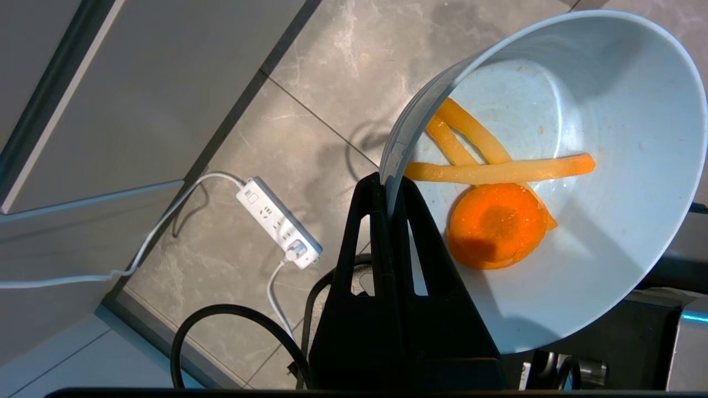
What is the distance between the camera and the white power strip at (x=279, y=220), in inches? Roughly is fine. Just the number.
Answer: 30
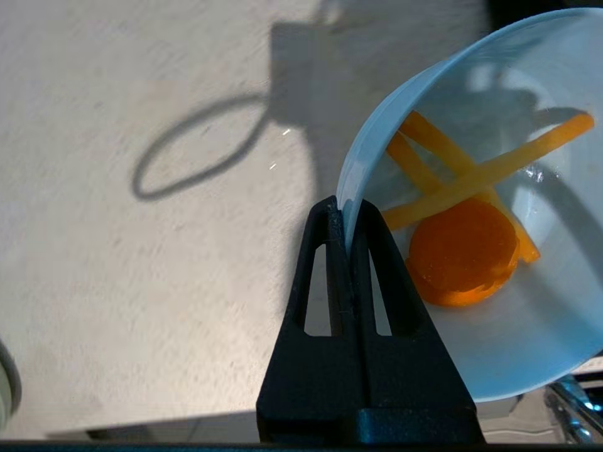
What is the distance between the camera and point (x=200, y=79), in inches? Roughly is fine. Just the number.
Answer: 11
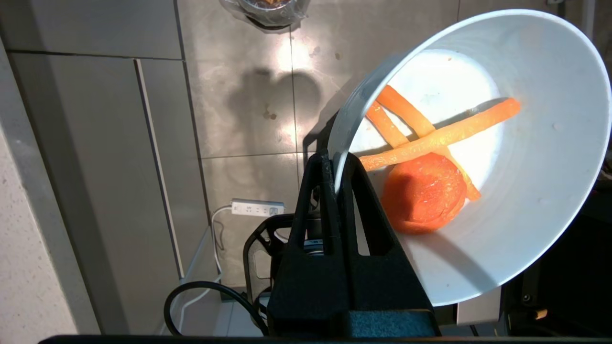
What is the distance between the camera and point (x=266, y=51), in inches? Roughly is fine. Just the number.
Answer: 43
